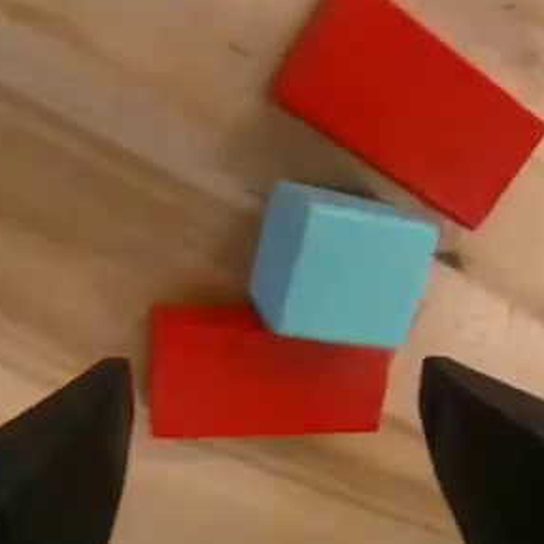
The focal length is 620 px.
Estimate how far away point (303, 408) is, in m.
0.161
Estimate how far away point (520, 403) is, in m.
0.085
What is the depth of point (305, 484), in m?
0.188
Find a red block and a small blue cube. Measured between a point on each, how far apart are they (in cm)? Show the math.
Red block: pixel (374, 80), depth ~ 13.7 cm
Small blue cube: pixel (346, 250), depth ~ 13.3 cm
Gap in the image plane ~ 3.9 cm
Depth gap = 13.7 - 13.3 = 0.4 cm
Total distance = sqrt(gap in the image plane**2 + depth gap**2) = sqrt(3.9**2 + 0.4**2) = 3.9 cm
